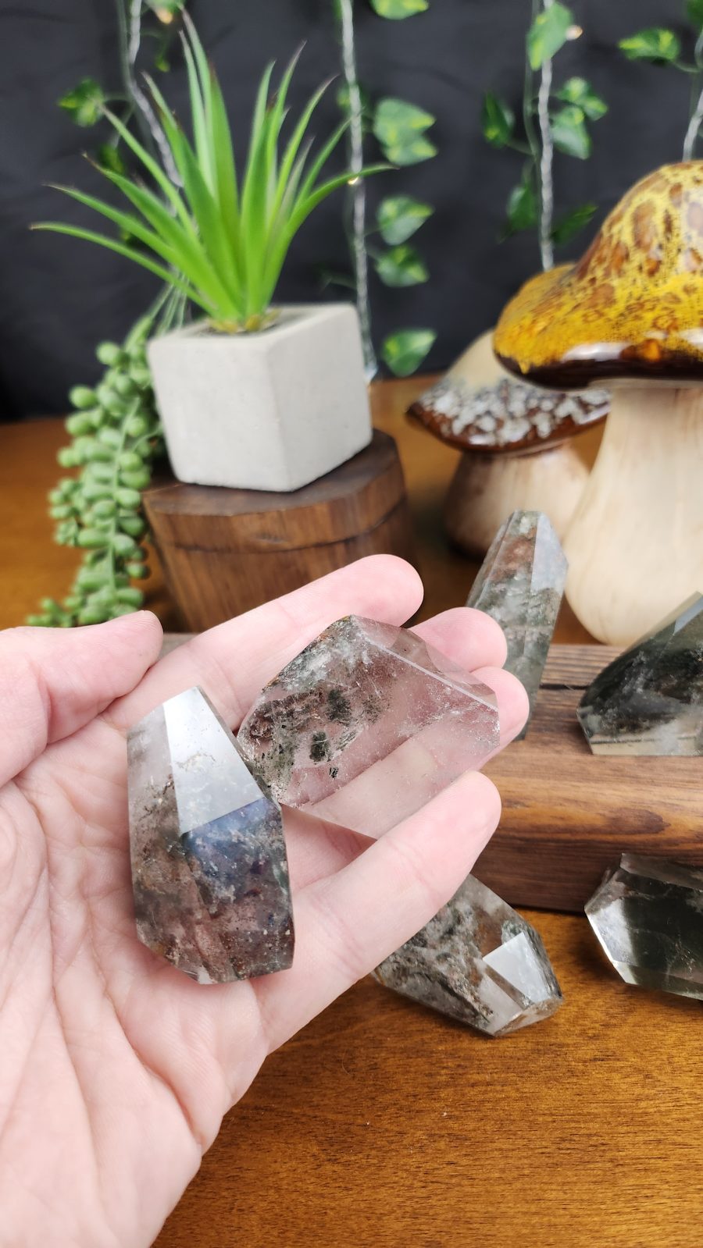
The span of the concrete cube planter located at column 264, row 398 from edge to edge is 0.073 meters.
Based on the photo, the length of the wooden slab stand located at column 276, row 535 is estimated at 0.091 meters.
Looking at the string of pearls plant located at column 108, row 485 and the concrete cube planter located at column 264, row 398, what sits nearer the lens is the concrete cube planter.
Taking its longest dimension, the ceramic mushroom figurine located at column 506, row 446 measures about 0.084 meters.
